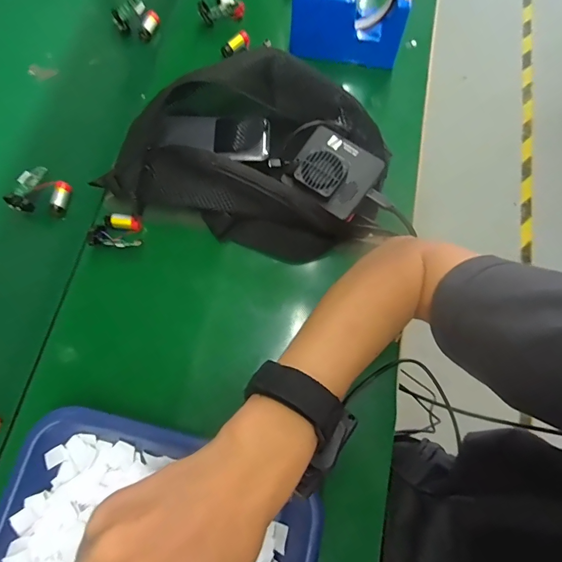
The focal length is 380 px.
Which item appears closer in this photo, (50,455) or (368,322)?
(368,322)

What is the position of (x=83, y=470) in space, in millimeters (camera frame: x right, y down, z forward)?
(-171, 164, 317)

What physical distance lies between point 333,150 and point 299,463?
289mm

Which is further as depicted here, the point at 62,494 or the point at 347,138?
the point at 347,138

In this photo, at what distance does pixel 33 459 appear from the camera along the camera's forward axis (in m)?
0.30

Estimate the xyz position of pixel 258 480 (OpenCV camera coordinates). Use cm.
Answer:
(-1.2, 10.4, 19.6)

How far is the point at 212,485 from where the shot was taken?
17.8cm

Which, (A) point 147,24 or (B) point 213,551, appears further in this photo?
(A) point 147,24

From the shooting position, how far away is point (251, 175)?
1.202 feet

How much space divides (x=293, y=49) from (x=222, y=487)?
490 mm

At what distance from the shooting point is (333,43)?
1.557 feet

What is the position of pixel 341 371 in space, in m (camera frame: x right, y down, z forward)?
(0.039, 0.059, 0.248)

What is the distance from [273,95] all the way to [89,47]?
703 millimetres

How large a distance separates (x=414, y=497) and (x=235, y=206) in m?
0.34

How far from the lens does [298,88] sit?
15.51 inches

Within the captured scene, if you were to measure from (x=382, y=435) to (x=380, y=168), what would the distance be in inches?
10.10

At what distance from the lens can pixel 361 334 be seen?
0.27m

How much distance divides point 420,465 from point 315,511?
0.531 feet

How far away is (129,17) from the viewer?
50.4cm

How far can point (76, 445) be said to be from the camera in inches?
12.79

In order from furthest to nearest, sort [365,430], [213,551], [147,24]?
[147,24]
[365,430]
[213,551]

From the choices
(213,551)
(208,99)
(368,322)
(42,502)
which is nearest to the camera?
(213,551)

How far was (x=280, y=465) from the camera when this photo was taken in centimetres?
20.7
